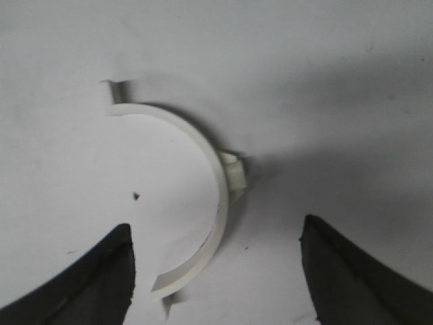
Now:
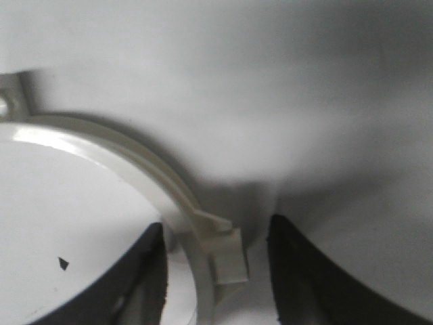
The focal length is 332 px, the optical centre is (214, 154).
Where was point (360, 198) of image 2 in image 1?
[308, 145]
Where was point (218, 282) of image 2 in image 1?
[231, 188]
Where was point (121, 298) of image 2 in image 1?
on the gripper
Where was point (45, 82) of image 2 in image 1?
[133, 86]
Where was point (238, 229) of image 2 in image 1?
[240, 160]
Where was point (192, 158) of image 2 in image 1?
[213, 125]
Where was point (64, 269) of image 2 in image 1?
[136, 199]
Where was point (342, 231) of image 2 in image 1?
[300, 165]
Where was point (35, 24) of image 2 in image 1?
[129, 56]
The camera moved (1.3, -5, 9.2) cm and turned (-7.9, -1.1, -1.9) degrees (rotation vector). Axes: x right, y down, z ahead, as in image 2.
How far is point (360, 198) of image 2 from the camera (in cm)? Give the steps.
In image 1: (308, 145)
Lens distortion: small
Without the rotation = (308, 145) rotated by (7.9, 1.1, 1.9) degrees = (317, 102)
Parallax in y = 102 - 198 = -96 px
Pixels from centre = 102 - 154 = -52 px
Depth = (focal length * move down - pixels from centre * move ahead) / parallax = (332 * (-5) - (-52) * 9.2) / (-96) = (-1660 - (-478.4)) / (-96) = -1181.6 / (-96) = 12.3 cm
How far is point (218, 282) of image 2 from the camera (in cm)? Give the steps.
In image 1: (231, 188)
Lens distortion: small
Without the rotation = (231, 188) rotated by (7.9, 1.1, 1.9) degrees = (237, 143)
Parallax in y = 143 - 282 = -139 px
Pixels from centre = 143 - 154 = -11 px
Depth = (focal length * move down - pixels from centre * move ahead) / parallax = (332 * (-5) - (-11) * 9.2) / (-139) = (-1660 - (-101.2)) / (-139) = -1558.8 / (-139) = 11.2 cm
